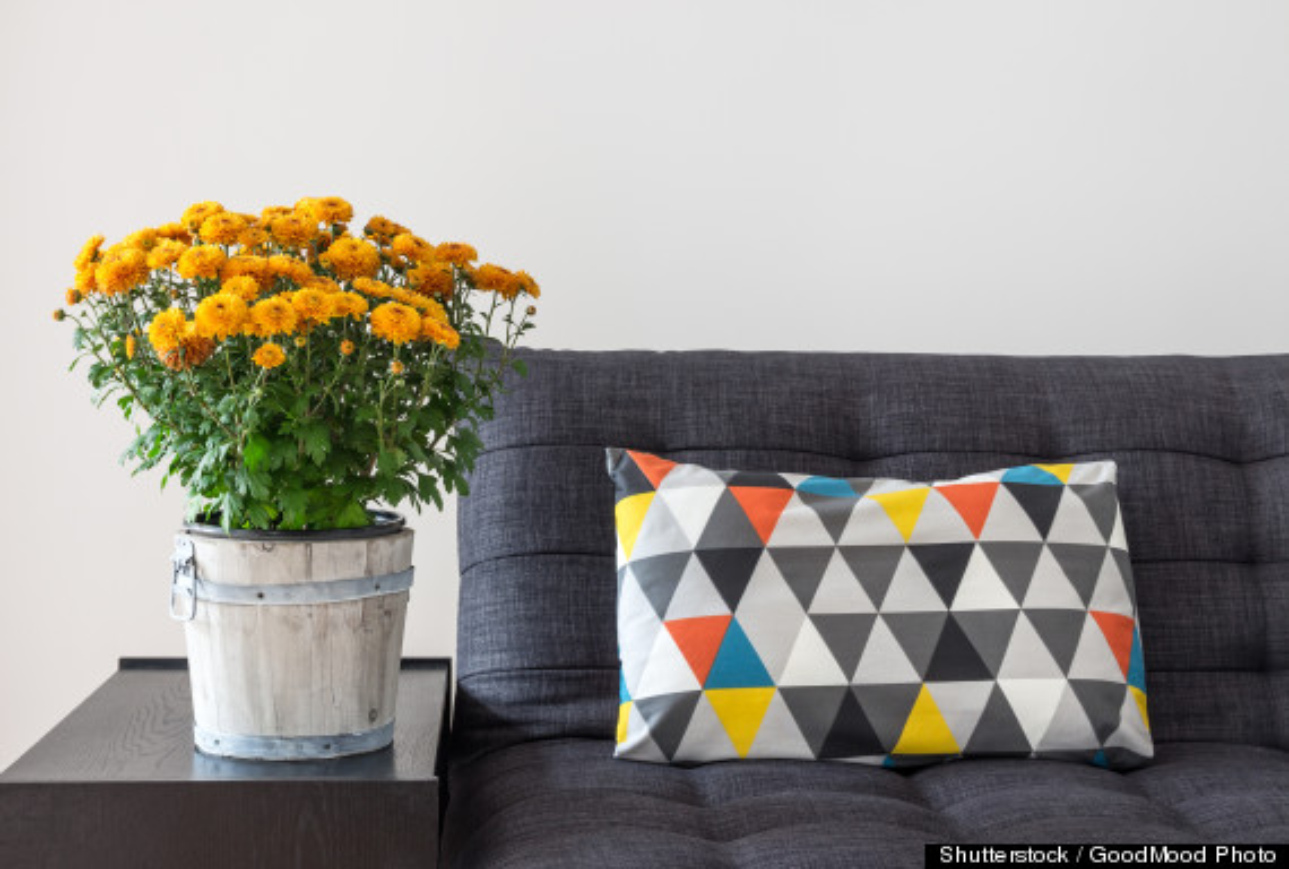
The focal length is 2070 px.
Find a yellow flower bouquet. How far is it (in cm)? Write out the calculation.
Pixel: (295, 360)
Edge pixels: (55, 315), (521, 370)
Size in the image = √((521 - 55)² + (370 - 315)²) = 469 px
True size ≈ 42.0 cm
Distance = focal length × true size / size in the image = 2070 × 42.0 / 469 = 185.4 cm
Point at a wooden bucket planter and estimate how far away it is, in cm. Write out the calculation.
Pixel: (292, 637)
Edge pixels: (256, 759), (324, 532)
Size in the image = √((324 - 256)² + (759 - 532)²) = 237 px
True size ≈ 21.2 cm
Distance = focal length × true size / size in the image = 2070 × 21.2 / 237 = 185.2 cm
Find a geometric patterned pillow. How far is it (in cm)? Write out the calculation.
Pixel: (876, 616)
Edge pixels: (618, 603), (1138, 634)
Size in the image = √((1138 - 618)² + (634 - 603)²) = 521 px
True size ≈ 50.9 cm
Distance = focal length × true size / size in the image = 2070 × 50.9 / 521 = 202.2 cm
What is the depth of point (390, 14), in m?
2.473
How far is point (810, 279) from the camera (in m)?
2.558
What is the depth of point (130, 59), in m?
2.441
